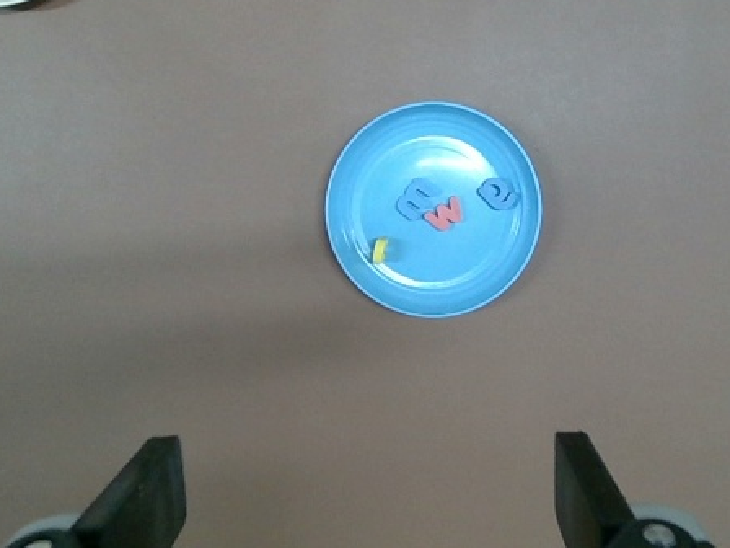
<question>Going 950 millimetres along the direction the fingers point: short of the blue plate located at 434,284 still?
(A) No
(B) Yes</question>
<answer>A</answer>
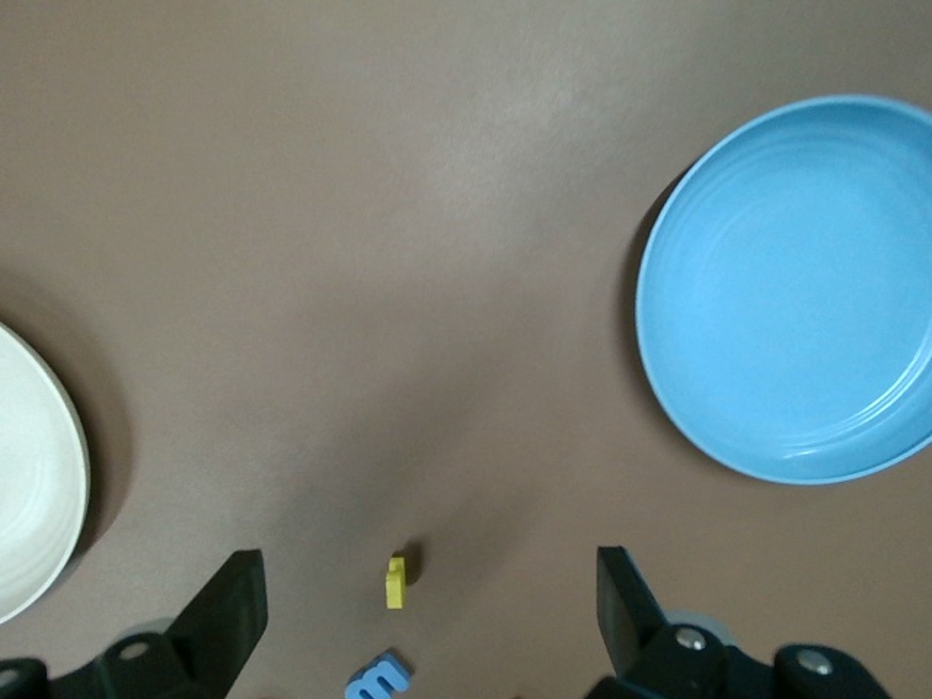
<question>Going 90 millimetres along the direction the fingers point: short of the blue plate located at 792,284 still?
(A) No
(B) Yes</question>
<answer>B</answer>
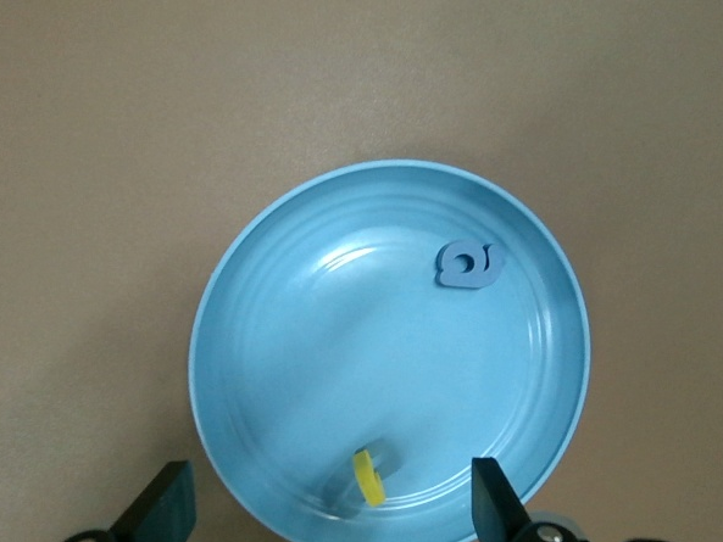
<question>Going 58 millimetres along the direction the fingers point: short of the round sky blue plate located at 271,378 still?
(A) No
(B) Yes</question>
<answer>B</answer>
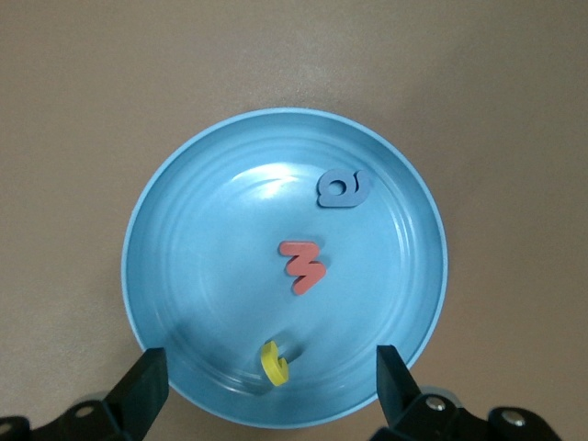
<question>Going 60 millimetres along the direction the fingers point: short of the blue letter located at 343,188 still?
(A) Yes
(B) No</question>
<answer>A</answer>
